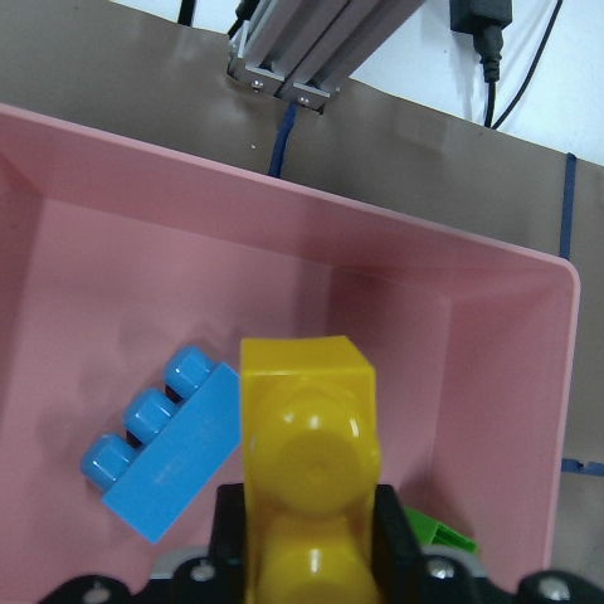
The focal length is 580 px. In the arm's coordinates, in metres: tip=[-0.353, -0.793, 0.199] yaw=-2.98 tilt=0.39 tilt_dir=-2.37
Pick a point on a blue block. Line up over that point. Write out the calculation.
Blue block: at (189, 437)
Going straight down, the gripper lands at: (311, 513)
Offset right in the image ≈ -0.003 m
Offset up in the image ≈ 0.004 m
Image right, in the arm's axes = (cos(yaw), sin(yaw)) = (cos(-2.98), sin(-2.98)) = (-0.987, -0.161)
Image up, in the arm's axes = (-sin(yaw), cos(yaw)) = (0.161, -0.987)
Move = offset right × image right + offset up × image up = -0.003 × (-0.987, -0.161) + 0.004 × (0.161, -0.987) = (0.004, -0.003) m
New position = tip + move = (-0.353, -0.793) + (0.004, -0.003) = (-0.349, -0.796) m
Distance to move = √(0.004² + (-0.003)²) = 0.005 m
Already lined up (within 0.02 m)? 0.005 < 0.02, so yes
